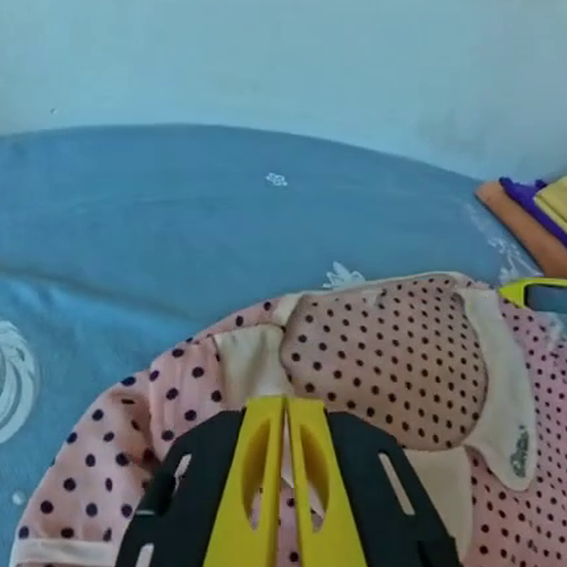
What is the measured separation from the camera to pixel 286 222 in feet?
1.70

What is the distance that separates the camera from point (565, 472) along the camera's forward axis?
0.36m

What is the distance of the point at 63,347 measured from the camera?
29.4cm

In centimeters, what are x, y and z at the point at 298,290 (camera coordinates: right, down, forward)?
(1.7, 0.8, 42.9)

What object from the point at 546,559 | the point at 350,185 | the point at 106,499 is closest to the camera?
the point at 106,499

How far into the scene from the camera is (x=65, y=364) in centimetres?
28.3

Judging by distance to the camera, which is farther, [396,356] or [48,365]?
[396,356]

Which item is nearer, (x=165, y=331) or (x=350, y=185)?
(x=165, y=331)

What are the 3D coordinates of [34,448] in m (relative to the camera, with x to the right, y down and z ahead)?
(-0.194, 0.111, 0.226)

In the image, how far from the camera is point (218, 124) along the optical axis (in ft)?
2.22

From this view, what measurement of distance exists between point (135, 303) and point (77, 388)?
0.10m

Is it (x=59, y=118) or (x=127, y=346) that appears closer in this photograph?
(x=127, y=346)

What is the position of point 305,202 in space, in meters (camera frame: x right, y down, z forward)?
(0.032, -0.123, 0.570)

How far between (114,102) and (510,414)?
0.75 m

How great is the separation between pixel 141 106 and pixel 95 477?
1.964 ft

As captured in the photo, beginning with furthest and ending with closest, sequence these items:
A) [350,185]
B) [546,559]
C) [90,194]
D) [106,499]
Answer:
[350,185] → [90,194] → [546,559] → [106,499]

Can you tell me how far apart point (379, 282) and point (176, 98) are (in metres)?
0.47

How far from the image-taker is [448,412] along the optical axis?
363 millimetres

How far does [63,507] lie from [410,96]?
0.96 meters

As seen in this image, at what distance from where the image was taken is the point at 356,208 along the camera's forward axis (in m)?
0.61

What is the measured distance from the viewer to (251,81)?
658 millimetres

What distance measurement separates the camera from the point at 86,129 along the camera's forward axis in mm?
565

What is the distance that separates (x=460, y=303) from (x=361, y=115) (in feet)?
1.68
